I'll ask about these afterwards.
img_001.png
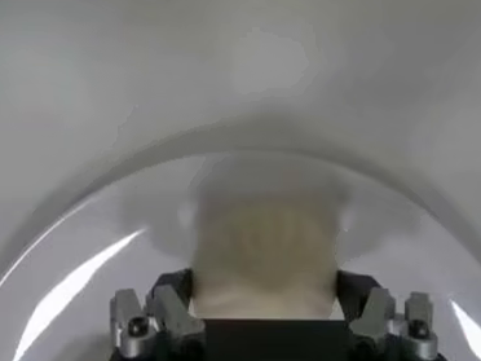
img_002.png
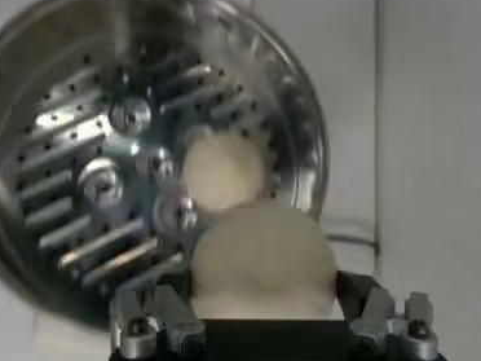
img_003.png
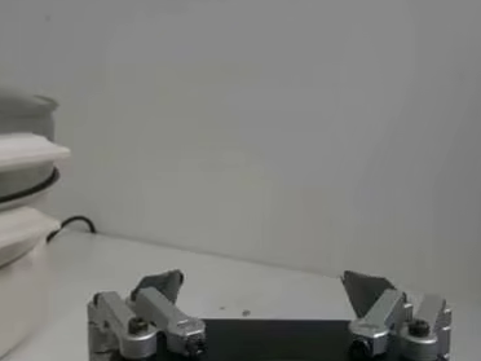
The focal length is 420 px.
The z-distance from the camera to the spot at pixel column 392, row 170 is 57.5 centimetres.
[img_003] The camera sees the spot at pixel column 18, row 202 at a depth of 33.6 centimetres.
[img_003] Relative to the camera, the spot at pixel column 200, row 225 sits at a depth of 65.2 centimetres.
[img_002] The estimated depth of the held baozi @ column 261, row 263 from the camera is 23.0 centimetres.
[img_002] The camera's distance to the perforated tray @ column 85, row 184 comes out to 39.1 centimetres.
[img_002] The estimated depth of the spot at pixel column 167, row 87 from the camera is 42.5 centimetres.
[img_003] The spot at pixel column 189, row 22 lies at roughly 60.3 centimetres from the camera.
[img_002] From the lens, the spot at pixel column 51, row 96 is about 40.4 centimetres away.
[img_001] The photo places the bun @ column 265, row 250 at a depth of 23.5 centimetres.
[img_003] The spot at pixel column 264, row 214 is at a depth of 62.7 centimetres.
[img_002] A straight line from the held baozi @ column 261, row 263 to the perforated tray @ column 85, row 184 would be 22.7 centimetres long.
